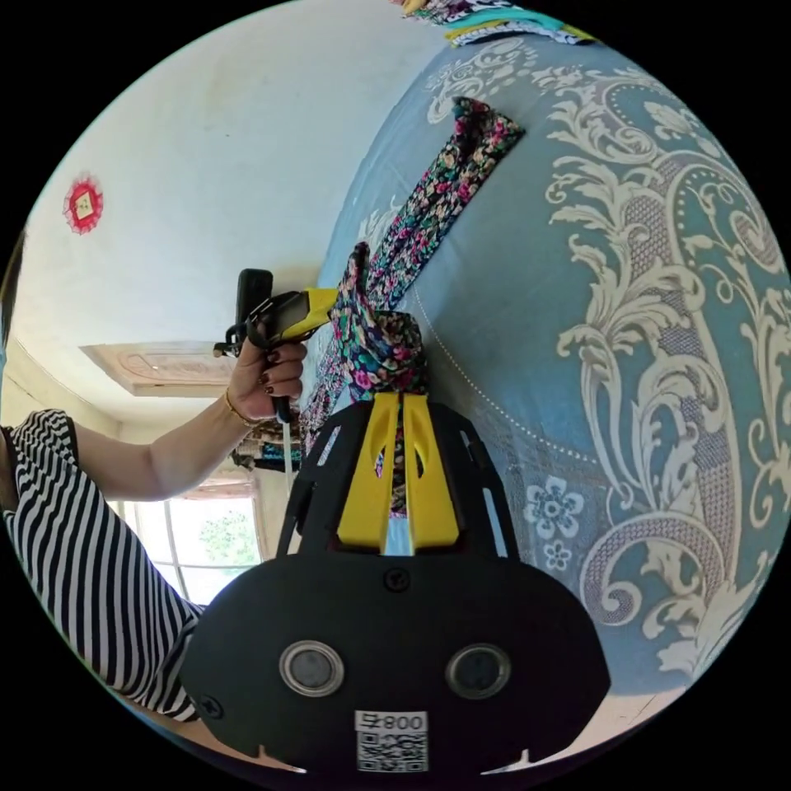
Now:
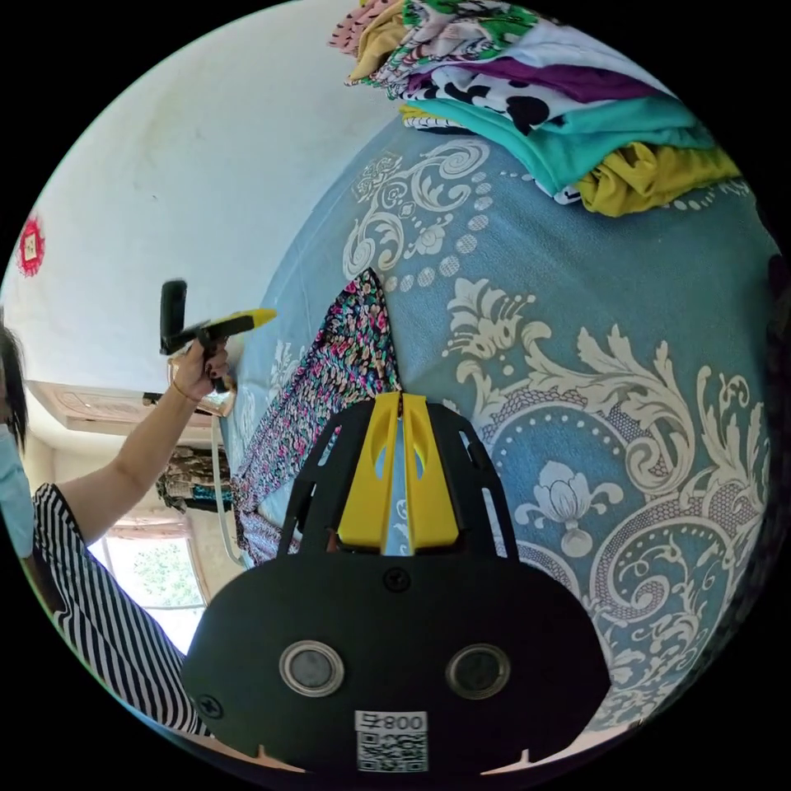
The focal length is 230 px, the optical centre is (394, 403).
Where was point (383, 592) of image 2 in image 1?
on the gripper
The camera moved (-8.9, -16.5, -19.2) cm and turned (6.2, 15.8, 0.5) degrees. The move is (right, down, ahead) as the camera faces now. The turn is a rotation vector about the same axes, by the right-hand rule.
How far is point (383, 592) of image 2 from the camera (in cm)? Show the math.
Same point in image 1: it moves with the camera, so can't triangulate
Depth: about 4.2 cm
